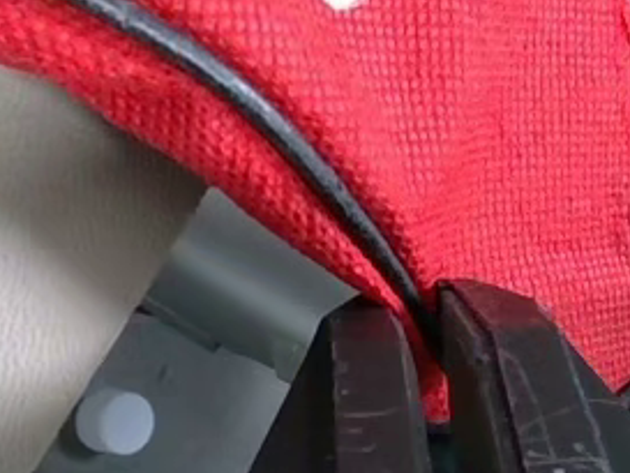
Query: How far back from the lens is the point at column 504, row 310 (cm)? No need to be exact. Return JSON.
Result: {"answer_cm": 9}
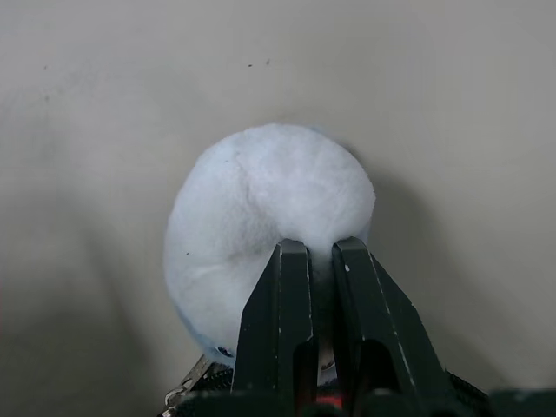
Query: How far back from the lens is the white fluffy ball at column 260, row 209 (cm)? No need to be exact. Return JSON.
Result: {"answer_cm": 9}
